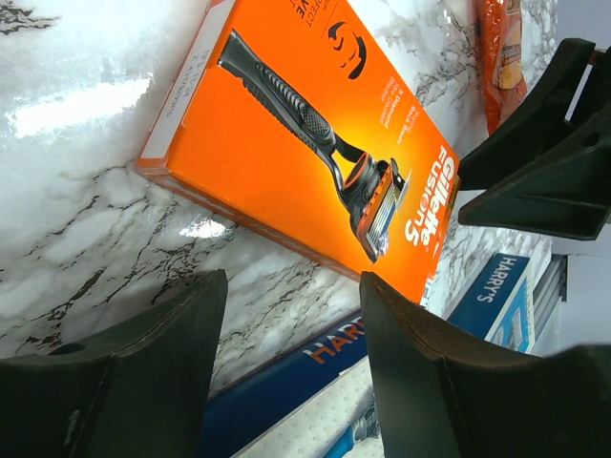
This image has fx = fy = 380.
<question>Along the tool's pointing axis, how far past the tip is the orange pack at (x=289, y=129) in millimetres? Answer in a sentence.</question>
<answer>The forward offset of the orange pack at (x=289, y=129) from the gripper's fingertips along the approach axis is 38mm.</answer>
